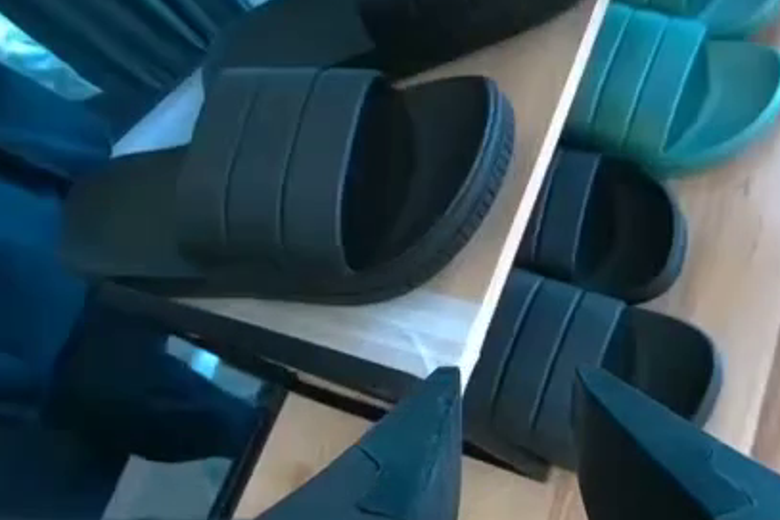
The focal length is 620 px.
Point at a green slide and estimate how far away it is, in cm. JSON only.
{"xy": [679, 93], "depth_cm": 39.3}
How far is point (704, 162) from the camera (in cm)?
40.0
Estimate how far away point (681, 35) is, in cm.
40.4
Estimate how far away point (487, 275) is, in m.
0.27
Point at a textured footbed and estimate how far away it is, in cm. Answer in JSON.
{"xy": [121, 215], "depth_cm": 32.6}
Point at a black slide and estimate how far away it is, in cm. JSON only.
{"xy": [322, 198], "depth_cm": 25.0}
